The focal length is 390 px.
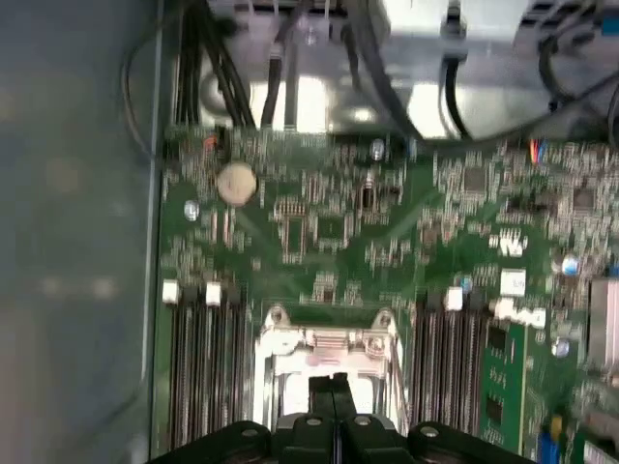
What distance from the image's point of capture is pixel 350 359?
19.2 cm

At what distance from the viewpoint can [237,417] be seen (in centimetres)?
19.5

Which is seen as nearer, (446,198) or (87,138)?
(87,138)

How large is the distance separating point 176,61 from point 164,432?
19.8cm

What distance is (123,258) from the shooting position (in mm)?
166

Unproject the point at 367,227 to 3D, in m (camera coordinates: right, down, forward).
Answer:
(0.031, -0.004, 0.198)

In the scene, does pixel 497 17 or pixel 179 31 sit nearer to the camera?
pixel 497 17

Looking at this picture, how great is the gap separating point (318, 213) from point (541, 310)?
0.416 feet

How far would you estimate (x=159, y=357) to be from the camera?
7.70 inches

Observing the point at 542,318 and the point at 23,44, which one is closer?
the point at 23,44

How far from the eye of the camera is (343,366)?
19.1 cm

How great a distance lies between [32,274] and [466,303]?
175 millimetres

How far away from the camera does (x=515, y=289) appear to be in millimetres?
199

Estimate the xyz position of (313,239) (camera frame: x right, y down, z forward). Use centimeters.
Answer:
(0.3, 0.2, 19.8)

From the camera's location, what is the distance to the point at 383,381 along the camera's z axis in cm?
19.4

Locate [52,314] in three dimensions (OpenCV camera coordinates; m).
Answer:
(-0.080, 0.025, 0.120)

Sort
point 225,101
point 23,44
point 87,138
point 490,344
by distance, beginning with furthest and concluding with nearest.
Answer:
1. point 225,101
2. point 490,344
3. point 87,138
4. point 23,44

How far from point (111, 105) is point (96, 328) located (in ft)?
0.284

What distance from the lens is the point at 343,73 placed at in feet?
0.698

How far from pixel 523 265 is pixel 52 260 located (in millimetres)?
208

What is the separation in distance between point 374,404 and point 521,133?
154mm

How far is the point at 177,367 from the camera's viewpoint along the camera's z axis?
0.640ft

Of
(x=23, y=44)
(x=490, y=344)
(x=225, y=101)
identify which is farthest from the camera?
(x=225, y=101)
